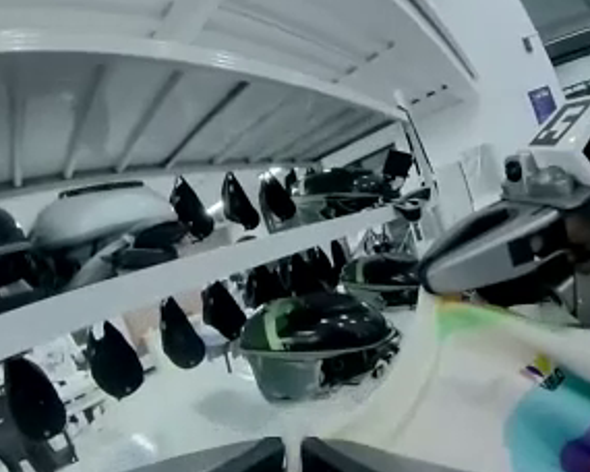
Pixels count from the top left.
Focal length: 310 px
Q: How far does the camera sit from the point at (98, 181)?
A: About 98.3 cm.
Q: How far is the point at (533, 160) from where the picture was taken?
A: Around 20.8 cm.
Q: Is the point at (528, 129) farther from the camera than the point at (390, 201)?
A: yes
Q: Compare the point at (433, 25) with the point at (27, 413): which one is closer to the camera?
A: The closer one is the point at (27, 413).
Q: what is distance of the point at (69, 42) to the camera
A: The depth is 41.9 cm.
